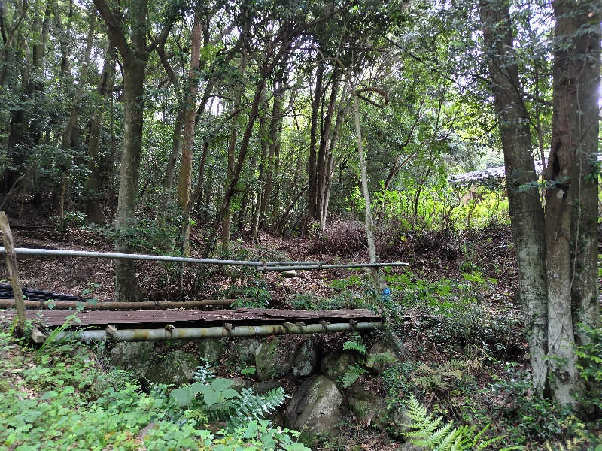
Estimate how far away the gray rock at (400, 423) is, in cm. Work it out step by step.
Opposite edges: (401, 407), (401, 435)
True size ≈ 34.0 cm
Apparent size = 435 - 407 = 28 px
Focal length ≈ 350 px
Depth = focal length * true size / apparent size = 350 * 34.0 / 28 = 425.0 cm
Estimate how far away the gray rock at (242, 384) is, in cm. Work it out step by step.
Opposite edges: (232, 383), (252, 383)
True size ≈ 31.2 cm
Apparent size = 252 - 232 = 20 px
Depth = focal length * true size / apparent size = 350 * 31.2 / 20 = 546.0 cm
